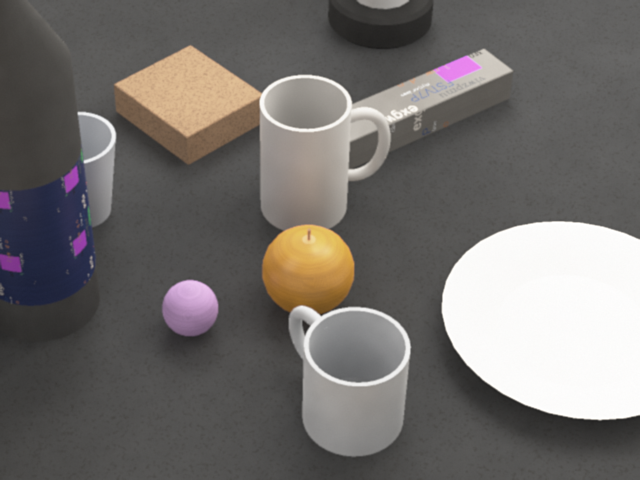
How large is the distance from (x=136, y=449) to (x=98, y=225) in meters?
0.242

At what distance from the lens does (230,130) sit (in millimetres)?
1249

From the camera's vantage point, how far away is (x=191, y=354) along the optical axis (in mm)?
1070

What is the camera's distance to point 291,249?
106.5 centimetres

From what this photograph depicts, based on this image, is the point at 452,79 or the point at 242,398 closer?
the point at 242,398

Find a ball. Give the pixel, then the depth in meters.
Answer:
[190,308], 1.055 meters

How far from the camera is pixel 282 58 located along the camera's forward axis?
1.352 meters

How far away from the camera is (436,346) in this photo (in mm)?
1082

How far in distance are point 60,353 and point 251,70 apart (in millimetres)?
390

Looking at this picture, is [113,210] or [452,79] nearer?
[113,210]

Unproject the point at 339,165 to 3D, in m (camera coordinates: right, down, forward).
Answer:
(0.016, -0.061, 1.137)

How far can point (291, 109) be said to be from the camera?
116.7 cm

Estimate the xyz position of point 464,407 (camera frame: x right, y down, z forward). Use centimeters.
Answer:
(10.7, 12.5, 103.8)

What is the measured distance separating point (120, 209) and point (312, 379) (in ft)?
0.983

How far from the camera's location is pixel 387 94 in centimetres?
125.9

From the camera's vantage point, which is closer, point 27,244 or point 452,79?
point 27,244

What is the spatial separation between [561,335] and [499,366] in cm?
6.7

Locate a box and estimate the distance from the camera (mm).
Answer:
(431, 103), 1251 mm

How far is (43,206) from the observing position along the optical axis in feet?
3.236
